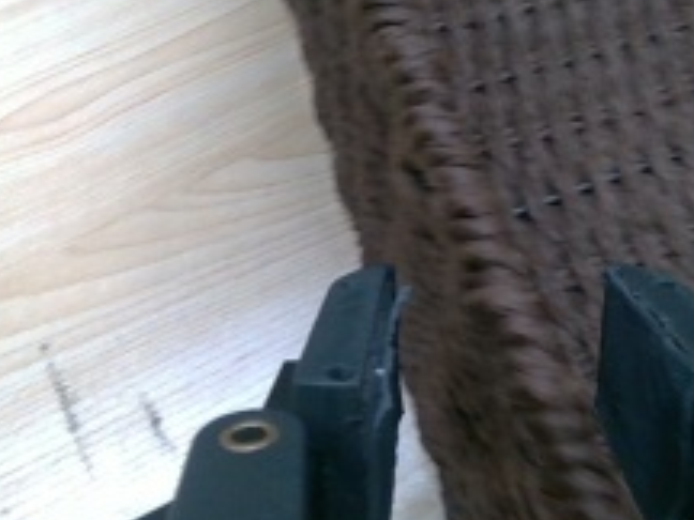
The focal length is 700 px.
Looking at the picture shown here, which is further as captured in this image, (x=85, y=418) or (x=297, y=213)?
(x=297, y=213)

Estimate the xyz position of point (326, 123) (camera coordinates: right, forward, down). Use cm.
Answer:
(-0.6, 23.0, -4.4)

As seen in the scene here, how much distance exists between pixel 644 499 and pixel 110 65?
0.232 metres

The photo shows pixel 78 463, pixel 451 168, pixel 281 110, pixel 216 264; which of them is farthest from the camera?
pixel 281 110

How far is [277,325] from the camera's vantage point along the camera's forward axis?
21.4 centimetres

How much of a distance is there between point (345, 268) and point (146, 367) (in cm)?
6.6

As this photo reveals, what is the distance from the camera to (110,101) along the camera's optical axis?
250 millimetres

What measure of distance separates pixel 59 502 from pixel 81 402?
0.091 ft

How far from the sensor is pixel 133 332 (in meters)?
0.217

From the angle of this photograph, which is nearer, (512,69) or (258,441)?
(258,441)

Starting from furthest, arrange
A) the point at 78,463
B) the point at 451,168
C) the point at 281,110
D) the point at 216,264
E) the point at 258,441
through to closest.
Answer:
1. the point at 281,110
2. the point at 216,264
3. the point at 78,463
4. the point at 451,168
5. the point at 258,441

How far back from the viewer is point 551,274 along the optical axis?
19.8 centimetres

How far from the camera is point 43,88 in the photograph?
25.4 centimetres

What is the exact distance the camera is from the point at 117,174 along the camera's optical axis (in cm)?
23.9

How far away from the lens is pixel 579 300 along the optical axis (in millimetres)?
194

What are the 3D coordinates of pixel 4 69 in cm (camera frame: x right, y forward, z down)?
(-11.8, 25.9, -6.6)

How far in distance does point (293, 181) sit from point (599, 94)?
0.104 metres

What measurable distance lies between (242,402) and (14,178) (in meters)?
0.109

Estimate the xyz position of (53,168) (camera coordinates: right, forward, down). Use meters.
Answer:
(-0.095, 0.242, -0.030)

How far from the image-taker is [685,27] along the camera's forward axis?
232 millimetres

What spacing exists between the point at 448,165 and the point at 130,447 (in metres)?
0.138

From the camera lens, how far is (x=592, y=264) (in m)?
0.198
